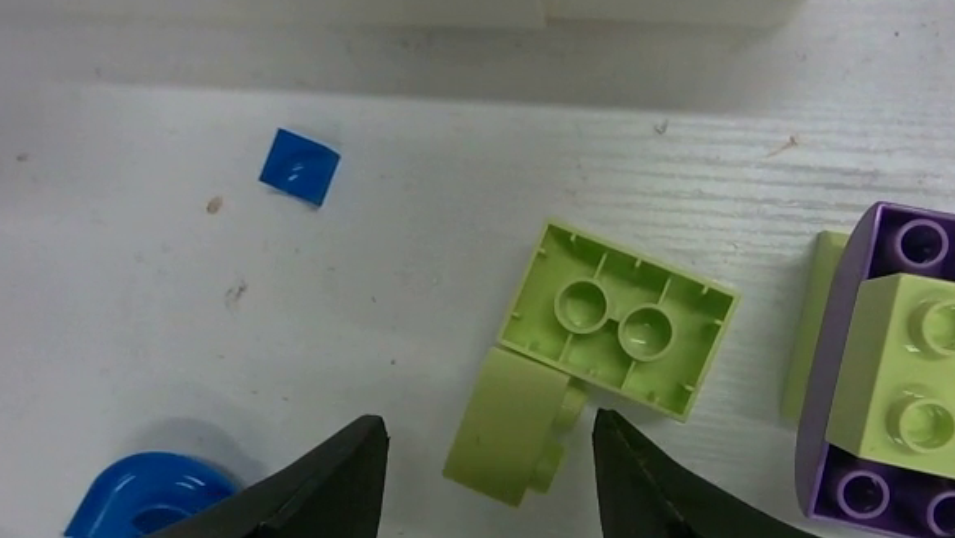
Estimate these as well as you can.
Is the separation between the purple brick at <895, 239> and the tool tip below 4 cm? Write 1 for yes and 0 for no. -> 0
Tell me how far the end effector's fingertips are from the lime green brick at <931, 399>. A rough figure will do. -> About 3 in
